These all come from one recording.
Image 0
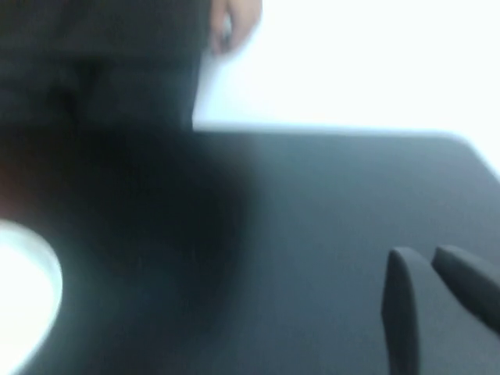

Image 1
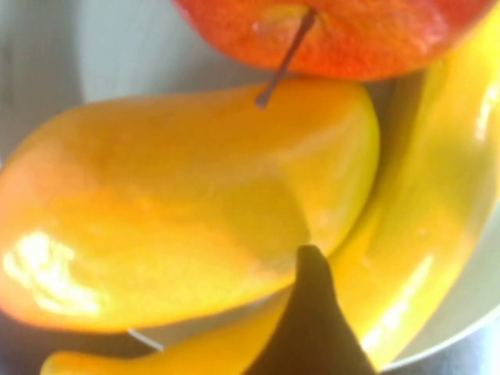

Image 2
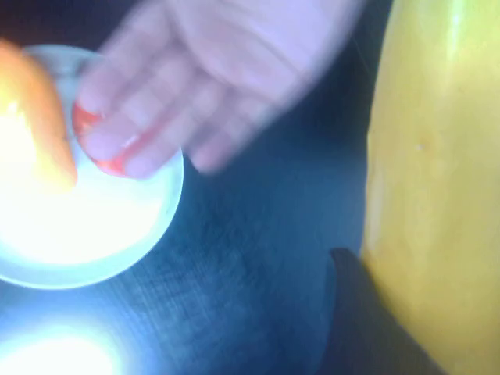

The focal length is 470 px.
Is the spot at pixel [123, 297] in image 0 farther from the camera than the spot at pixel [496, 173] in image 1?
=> yes
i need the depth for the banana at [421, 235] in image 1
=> about 0.136 metres
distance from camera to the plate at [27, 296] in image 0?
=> about 0.350 metres
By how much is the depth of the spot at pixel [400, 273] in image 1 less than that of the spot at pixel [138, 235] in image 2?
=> 0.272 metres
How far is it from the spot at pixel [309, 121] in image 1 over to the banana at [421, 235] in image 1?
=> about 0.046 metres
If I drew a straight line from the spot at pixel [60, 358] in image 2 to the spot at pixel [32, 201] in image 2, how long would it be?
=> about 0.131 metres
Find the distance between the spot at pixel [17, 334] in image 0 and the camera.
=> about 0.324 metres
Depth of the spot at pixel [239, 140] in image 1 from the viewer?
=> about 0.125 metres
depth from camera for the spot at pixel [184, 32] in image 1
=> about 0.178 metres
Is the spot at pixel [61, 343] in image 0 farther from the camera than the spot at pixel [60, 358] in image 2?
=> no
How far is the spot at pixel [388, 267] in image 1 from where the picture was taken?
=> about 0.139 metres
